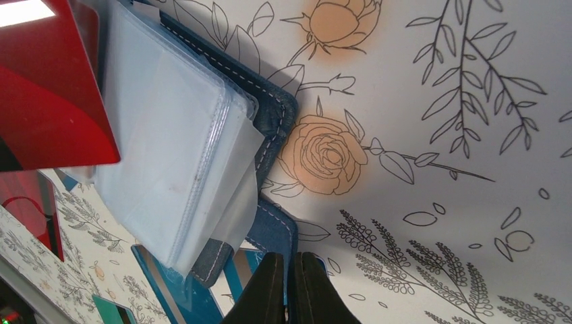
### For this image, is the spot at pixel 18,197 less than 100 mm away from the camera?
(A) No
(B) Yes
A

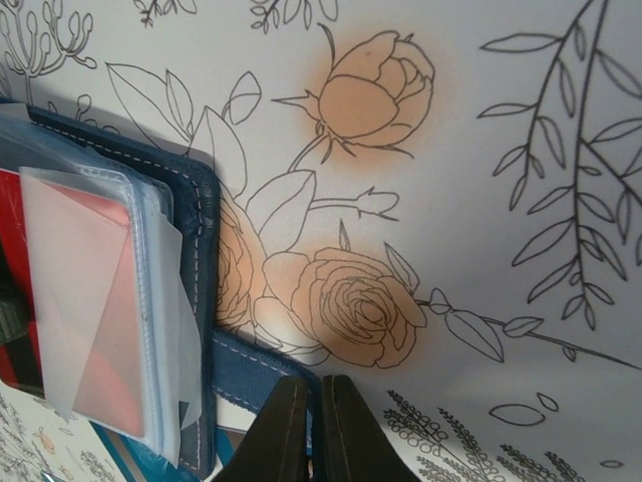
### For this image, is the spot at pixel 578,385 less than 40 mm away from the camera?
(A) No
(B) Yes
A

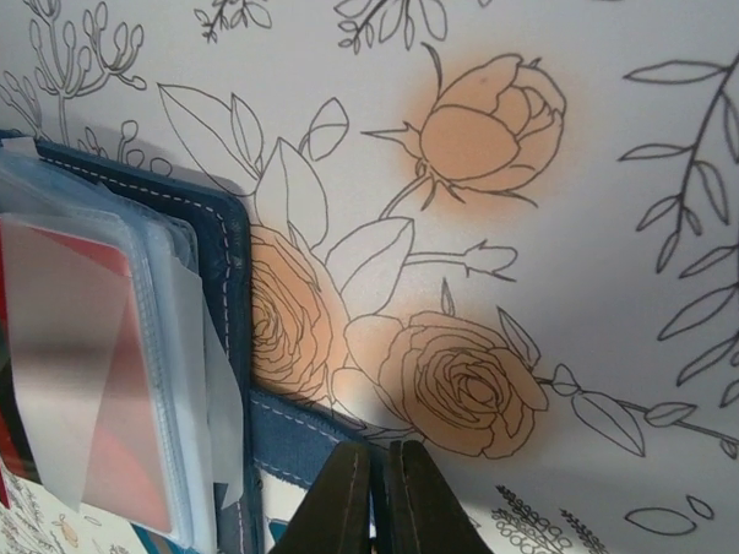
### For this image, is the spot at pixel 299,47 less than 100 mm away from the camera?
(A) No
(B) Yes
B

